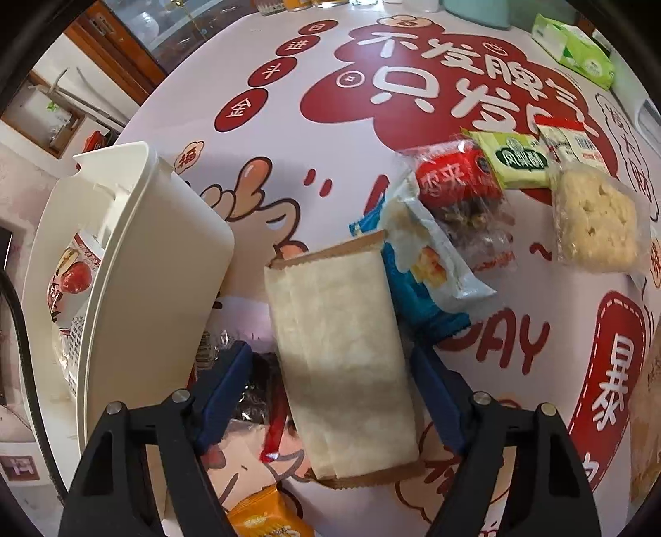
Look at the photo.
Need depth of point (361, 386) from the camera.
(A) 6 cm
(B) 27 cm
(C) 17 cm
(D) 10 cm
(D)
Estimate the real-world distance between point (282, 116) and point (517, 306).
(A) 8 cm
(B) 13 cm
(C) 22 cm
(C)
From the camera, how far is point (346, 76)?
(A) 18 cm
(B) 5 cm
(C) 32 cm
(D) 10 cm
(A)
